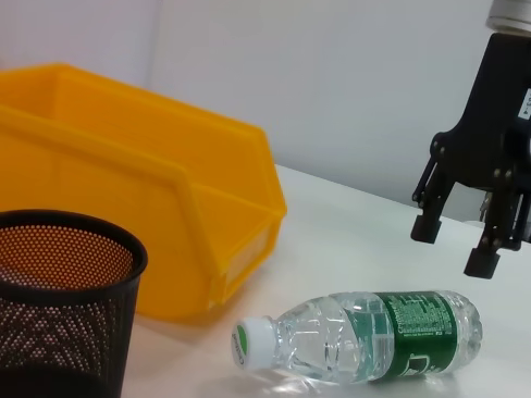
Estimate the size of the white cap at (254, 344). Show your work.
Actual size ≈ 3.1 cm
Opposite edges: (254, 318), (254, 370)
Apparent size = 370 − 318 = 52 px
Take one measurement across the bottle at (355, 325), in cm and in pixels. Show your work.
Actual size ≈ 5.7 cm
Opposite edges: (353, 293), (360, 381)
Apparent size = √((360 − 353)² + (381 − 293)²) = 88 px
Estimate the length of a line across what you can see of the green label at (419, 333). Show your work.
Actual size ≈ 5.5 cm
Opposite edges: (415, 292), (423, 374)
Apparent size = √((423 − 415)² + (374 − 292)²) = 82 px
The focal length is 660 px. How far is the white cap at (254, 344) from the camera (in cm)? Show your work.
Depth = focal length × actual size ÷ apparent size = 660 × 3.1 ÷ 52 = 39.3 cm
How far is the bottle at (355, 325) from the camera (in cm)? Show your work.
Depth = focal length × actual size ÷ apparent size = 660 × 5.7 ÷ 88 = 42.8 cm
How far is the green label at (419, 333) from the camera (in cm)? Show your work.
Depth = focal length × actual size ÷ apparent size = 660 × 5.5 ÷ 82 = 44.3 cm
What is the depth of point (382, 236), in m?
0.71
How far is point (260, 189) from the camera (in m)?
0.54
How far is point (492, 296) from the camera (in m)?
0.64
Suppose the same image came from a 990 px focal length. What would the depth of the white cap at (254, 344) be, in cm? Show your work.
Depth = focal length × actual size ÷ apparent size = 990 × 3.1 ÷ 52 = 59.0 cm
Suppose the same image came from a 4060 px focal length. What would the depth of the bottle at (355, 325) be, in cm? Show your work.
Depth = focal length × actual size ÷ apparent size = 4060 × 5.7 ÷ 88 = 263.0 cm
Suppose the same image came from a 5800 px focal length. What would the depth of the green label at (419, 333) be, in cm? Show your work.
Depth = focal length × actual size ÷ apparent size = 5800 × 5.5 ÷ 82 = 389.0 cm
